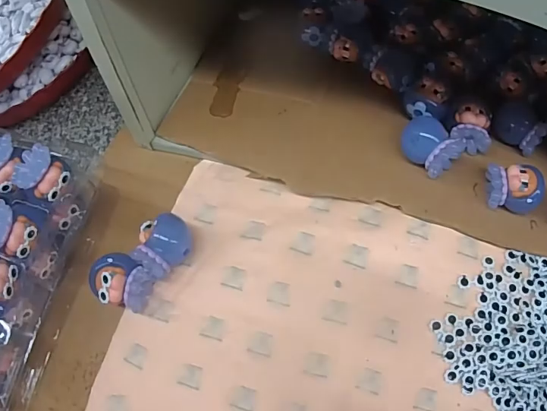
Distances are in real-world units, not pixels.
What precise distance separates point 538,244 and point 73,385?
41.3 centimetres

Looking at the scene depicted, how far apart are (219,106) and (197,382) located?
251 millimetres

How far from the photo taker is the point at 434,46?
42.9 cm

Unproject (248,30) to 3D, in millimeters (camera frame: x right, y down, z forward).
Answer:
(-29, -194, 489)

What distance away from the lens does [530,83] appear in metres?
0.406

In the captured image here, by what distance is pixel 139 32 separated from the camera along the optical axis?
0.355 metres

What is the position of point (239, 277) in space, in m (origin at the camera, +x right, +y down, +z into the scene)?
(-0.027, 0.057, 0.370)

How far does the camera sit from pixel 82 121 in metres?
0.475

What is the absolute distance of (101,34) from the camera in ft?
1.020

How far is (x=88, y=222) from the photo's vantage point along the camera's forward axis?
0.405 meters

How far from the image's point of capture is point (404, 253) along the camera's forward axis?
36.9 centimetres

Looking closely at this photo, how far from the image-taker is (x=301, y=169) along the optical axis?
405 millimetres

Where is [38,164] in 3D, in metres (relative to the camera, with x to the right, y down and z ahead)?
(-0.177, -0.038, 0.321)

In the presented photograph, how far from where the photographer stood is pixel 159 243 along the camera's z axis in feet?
1.163
